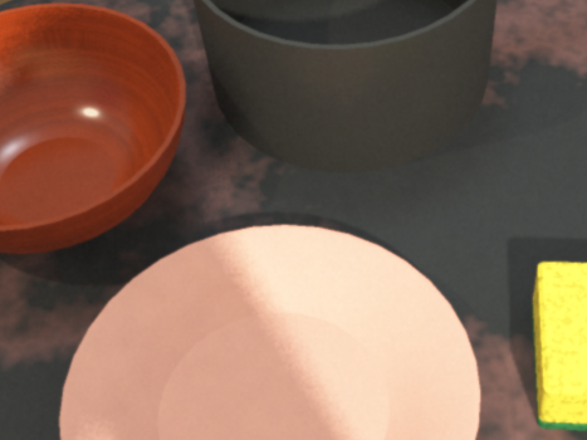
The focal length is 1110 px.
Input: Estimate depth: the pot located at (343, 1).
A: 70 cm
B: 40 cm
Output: A: 70 cm
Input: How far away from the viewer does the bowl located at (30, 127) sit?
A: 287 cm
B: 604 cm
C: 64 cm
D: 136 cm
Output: C: 64 cm
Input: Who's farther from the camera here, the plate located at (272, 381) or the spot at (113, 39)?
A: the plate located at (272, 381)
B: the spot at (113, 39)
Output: B: the spot at (113, 39)
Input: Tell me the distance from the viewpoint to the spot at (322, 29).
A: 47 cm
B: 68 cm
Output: B: 68 cm
